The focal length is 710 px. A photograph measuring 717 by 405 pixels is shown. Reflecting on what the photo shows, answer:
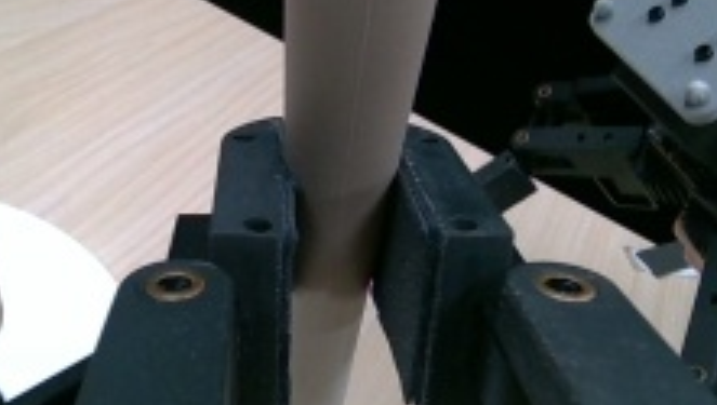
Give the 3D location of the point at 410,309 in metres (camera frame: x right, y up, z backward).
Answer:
(0.006, -0.013, -0.091)

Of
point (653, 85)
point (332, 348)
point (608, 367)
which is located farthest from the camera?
point (653, 85)

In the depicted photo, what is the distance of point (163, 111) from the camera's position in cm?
43.7

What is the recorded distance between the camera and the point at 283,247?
0.271 feet

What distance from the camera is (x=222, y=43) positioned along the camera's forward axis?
51.9 centimetres

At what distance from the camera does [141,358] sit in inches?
2.49

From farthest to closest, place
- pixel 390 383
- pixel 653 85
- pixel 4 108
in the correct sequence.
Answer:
1. pixel 4 108
2. pixel 390 383
3. pixel 653 85

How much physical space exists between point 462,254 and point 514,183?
0.714 feet

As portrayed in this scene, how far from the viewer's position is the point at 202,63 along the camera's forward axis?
49.2cm

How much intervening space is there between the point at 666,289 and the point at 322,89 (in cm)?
42.7

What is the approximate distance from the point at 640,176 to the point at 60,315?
23.9 cm

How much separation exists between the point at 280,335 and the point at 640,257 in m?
0.43

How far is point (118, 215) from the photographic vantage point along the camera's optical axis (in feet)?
1.19

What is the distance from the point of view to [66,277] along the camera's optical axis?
0.31 m

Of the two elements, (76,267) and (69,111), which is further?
(69,111)

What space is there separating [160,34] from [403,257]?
456 mm

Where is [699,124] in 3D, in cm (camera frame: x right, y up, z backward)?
(9.6, 2.2, -21.2)

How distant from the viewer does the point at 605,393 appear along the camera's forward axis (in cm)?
6.2

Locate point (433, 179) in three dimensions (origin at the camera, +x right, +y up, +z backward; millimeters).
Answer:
(10, 3, -96)

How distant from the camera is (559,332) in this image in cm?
7.1

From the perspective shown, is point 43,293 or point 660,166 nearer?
point 660,166

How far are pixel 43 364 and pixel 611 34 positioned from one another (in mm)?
243

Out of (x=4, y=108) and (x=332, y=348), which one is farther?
(x=4, y=108)
